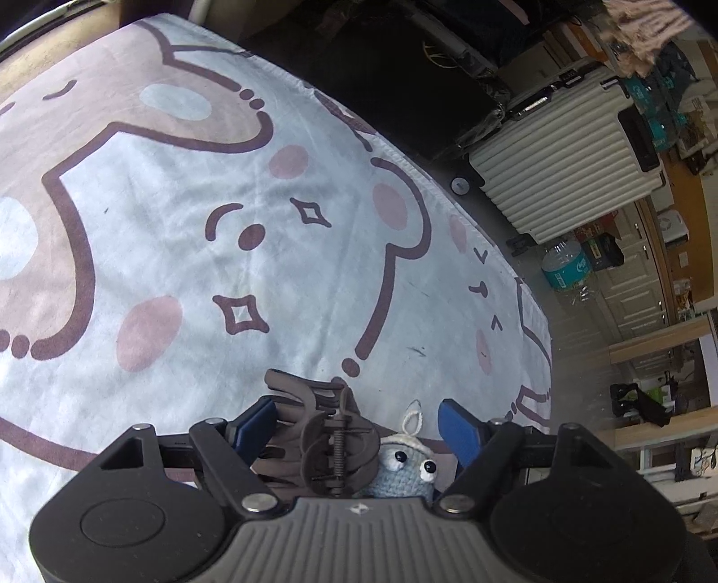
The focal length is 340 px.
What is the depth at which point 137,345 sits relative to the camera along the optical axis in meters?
0.148

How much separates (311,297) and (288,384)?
0.072m

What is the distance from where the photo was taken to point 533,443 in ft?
0.287

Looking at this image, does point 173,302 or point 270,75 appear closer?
point 173,302

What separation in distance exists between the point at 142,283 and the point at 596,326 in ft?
6.219

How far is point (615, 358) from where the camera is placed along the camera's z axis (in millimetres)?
1577

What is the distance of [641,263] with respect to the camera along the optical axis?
127.0cm

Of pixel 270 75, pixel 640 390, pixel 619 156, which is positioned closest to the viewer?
pixel 270 75

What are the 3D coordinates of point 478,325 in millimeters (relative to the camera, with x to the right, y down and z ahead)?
(131, -2, 349)

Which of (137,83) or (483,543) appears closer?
(483,543)

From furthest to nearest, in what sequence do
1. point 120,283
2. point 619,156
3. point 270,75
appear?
point 619,156, point 270,75, point 120,283

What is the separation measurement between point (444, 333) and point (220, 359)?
0.203m

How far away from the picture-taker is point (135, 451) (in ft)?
0.262

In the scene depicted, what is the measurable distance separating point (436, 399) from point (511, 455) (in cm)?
19.8

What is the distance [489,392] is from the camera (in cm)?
32.9

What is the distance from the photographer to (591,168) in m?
0.605

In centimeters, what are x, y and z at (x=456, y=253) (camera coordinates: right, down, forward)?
(11.0, -8.3, 35.6)

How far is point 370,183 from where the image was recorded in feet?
0.981

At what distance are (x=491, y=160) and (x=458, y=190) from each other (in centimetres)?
12.2

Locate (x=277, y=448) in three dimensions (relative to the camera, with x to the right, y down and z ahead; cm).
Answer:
(-3.7, 5.5, 14.4)

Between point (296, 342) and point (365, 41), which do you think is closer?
point (296, 342)

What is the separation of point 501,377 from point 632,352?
1859mm

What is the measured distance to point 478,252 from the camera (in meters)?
0.382
